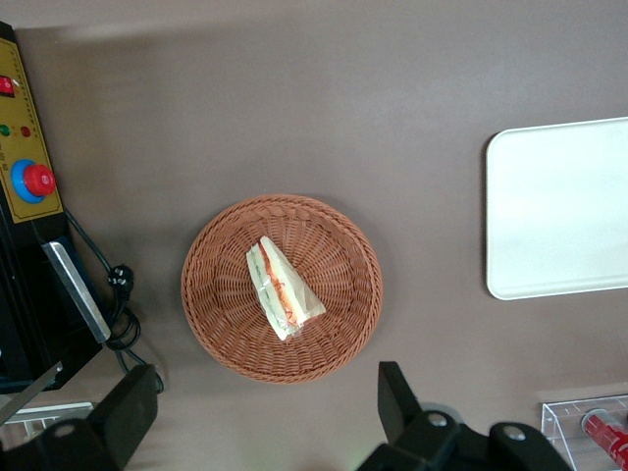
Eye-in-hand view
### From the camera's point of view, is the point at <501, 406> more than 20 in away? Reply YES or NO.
YES.

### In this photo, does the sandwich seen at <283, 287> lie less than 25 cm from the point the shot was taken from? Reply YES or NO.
NO.

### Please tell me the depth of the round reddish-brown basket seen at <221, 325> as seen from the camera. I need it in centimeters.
It's about 59.9 cm away.

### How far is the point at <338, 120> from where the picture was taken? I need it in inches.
It's 21.8 in away.

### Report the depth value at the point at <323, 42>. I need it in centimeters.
Roughly 52.9 cm from the viewpoint.

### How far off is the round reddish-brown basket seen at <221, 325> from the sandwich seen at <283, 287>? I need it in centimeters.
Just about 15.5 cm.

